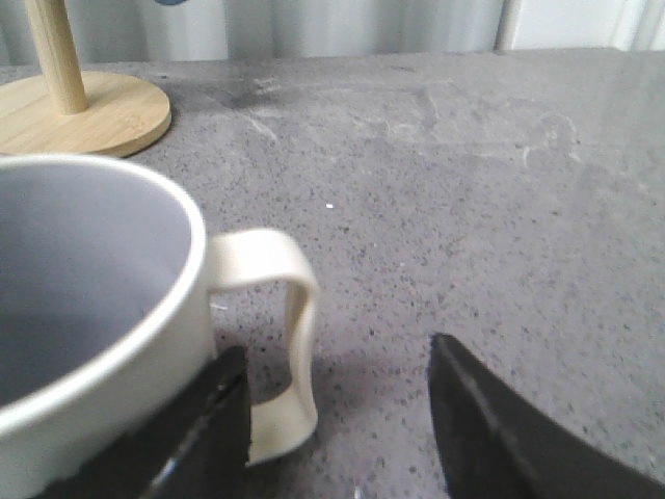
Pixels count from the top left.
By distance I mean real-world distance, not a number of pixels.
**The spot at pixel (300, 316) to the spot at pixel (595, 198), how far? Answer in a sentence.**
The spot at pixel (300, 316) and the spot at pixel (595, 198) are 23.4 cm apart.

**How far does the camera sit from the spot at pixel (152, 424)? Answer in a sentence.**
The estimated depth of the spot at pixel (152, 424) from the camera is 8.2 cm.

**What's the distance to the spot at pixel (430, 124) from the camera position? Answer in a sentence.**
From the look of it, the spot at pixel (430, 124) is 36.4 cm from the camera.

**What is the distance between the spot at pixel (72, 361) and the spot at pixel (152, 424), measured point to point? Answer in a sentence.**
The segment joining the spot at pixel (72, 361) and the spot at pixel (152, 424) has a length of 6.9 cm.

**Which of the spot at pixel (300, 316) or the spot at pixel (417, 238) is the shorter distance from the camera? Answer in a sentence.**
Of the two, the spot at pixel (300, 316) and the spot at pixel (417, 238), the one nearest the camera is the spot at pixel (300, 316).

